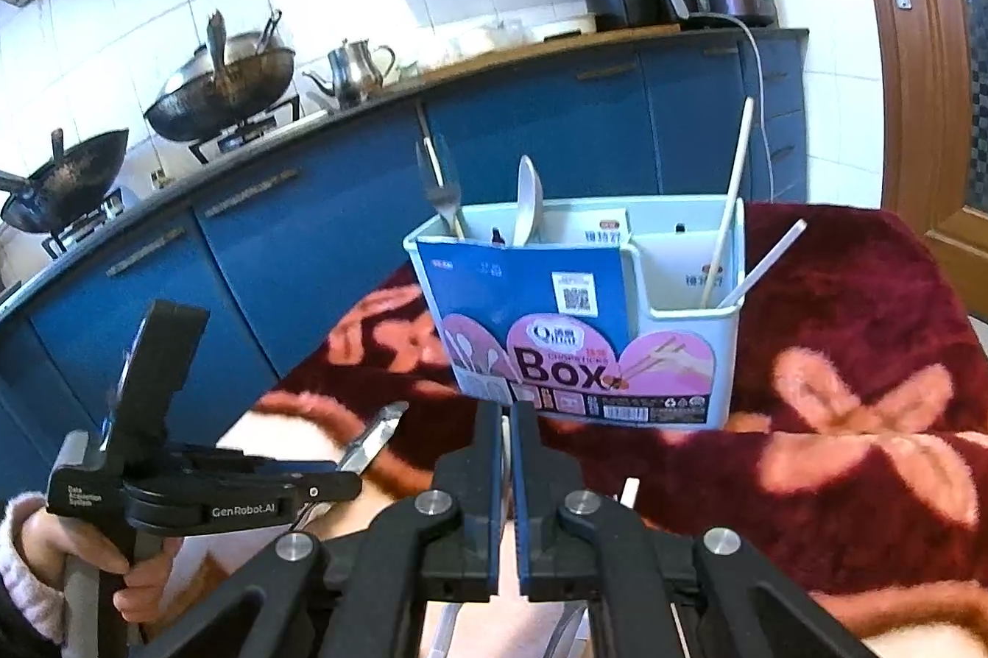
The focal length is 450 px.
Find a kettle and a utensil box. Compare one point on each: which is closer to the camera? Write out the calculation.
Kettle: pixel (358, 79), depth ≈ 92.1 cm
Utensil box: pixel (587, 322), depth ≈ 21.9 cm
Depths: 21.9 < 92.1
Closer: utensil box
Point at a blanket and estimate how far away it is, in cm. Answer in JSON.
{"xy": [866, 461], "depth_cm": 16.6}
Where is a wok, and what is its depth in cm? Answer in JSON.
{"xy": [232, 79], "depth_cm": 57.3}
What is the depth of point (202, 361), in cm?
61.0
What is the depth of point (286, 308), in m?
0.65
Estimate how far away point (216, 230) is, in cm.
56.0
